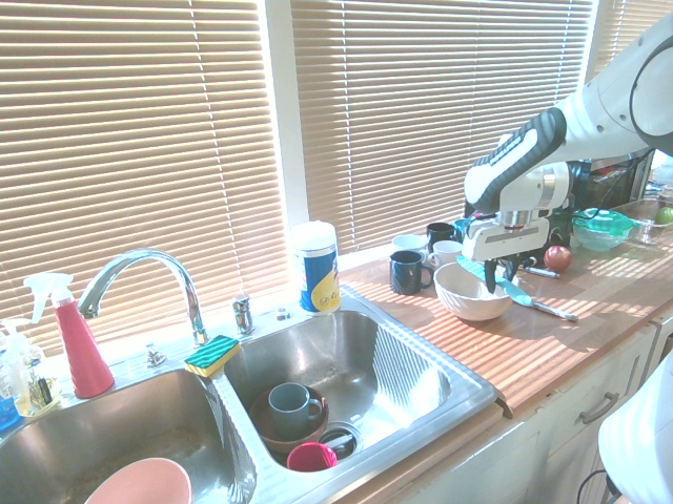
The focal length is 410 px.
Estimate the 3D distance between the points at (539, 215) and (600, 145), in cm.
34.5
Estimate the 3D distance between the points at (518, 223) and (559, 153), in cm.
28.6
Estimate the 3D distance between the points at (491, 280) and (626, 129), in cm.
46.4
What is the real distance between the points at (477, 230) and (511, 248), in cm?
10.4
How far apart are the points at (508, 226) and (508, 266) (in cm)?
13.4
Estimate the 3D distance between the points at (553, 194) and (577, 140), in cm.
19.1
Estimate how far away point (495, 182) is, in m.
0.650
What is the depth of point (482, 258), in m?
0.846
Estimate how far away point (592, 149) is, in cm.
51.9
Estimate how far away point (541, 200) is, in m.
0.698
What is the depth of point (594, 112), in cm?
49.1
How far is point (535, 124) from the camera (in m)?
0.556
